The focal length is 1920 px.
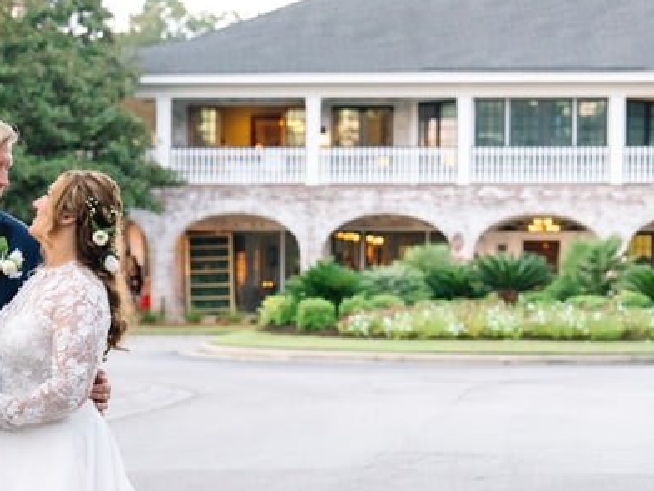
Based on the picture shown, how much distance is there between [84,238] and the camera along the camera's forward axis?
6.00 metres

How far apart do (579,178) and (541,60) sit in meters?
3.35

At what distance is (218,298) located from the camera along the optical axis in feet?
184

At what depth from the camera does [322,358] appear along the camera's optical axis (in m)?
35.4

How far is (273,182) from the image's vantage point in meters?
53.0

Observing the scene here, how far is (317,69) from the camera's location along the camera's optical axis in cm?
5243

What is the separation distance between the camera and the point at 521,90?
52535mm

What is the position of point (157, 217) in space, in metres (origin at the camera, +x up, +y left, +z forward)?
(0.78, 4.73, 53.55)

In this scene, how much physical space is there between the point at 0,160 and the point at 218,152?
47.3m

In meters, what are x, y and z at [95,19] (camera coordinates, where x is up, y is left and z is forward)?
(6.38, 6.54, 54.67)

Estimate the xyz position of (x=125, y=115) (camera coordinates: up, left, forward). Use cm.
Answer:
(346, 539, 5162)

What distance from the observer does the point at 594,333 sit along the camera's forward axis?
3710 cm

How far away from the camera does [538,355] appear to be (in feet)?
113

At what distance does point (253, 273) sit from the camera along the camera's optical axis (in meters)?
56.6

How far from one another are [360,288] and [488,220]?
35.1 ft

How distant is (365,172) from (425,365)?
760 inches
